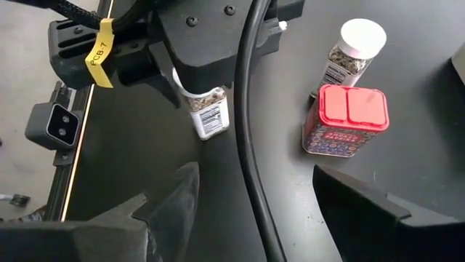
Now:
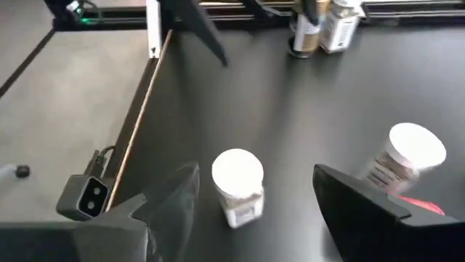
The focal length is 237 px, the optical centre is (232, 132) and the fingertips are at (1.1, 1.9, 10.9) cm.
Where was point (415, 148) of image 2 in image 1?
[363, 39]
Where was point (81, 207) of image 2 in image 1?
[51, 132]
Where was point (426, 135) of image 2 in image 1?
[372, 25]
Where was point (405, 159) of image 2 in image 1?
[353, 49]
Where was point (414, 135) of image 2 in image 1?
[363, 28]
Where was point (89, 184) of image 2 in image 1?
[56, 110]
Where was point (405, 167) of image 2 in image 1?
[354, 59]
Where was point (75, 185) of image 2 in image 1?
[41, 113]
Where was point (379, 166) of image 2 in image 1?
[332, 63]
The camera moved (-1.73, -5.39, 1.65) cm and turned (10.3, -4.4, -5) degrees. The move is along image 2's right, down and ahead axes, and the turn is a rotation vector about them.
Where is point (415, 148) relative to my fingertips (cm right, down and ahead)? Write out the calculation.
Same point in image 1: (363, 39)
Lens distortion: small
Corrected for the turn = (363, 39) rotated by (-10.3, 4.4, 5) degrees = (387, 94)
Parallax in y = 94 - 148 = -54 px
Pixels from centre = 94 - 132 = -38 px
Depth = (focal length · move down - pixels from centre · move ahead) / parallax = (237 · (-5.39) - (-38) · 1.65) / (-54) = (-1277.43 - (-62.7)) / (-54) = -1214.73 / (-54) = 22.5 cm
Right of the camera ≈ 17.7 cm
Down from the camera ≈ 1.5 cm
From the fingertips = (right, down, depth) - fingertips = (17.7, 1.5, 22.5) - (1.1, 1.9, 10.9) = (16.6, -0.4, 11.6) cm
Would closing now pinch that exact spot? no
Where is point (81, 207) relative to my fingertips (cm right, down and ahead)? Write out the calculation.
Same point in image 1: (51, 132)
Lens distortion: small
Corrected for the turn = (51, 132) rotated by (-10.3, 4.4, 5) degrees = (75, 159)
Parallax in y = 159 - 207 = -48 px
Pixels from centre = 159 - 132 = 27 px
Depth = (focal length · move down - pixels from centre · move ahead) / parallax = (237 · (-5.39) - 27 · 1.65) / (-48) = (-1277.43 - 44.55) / (-48) = -1321.98 / (-48) = 27.5 cm
Right of the camera ≈ -17.7 cm
Down from the camera ≈ 8.7 cm
From the fingertips = (right, down, depth) - fingertips = (-17.7, 8.7, 27.5) - (1.1, 1.9, 10.9) = (-18.8, 6.8, 16.6) cm
Would closing now pinch that exact spot? no
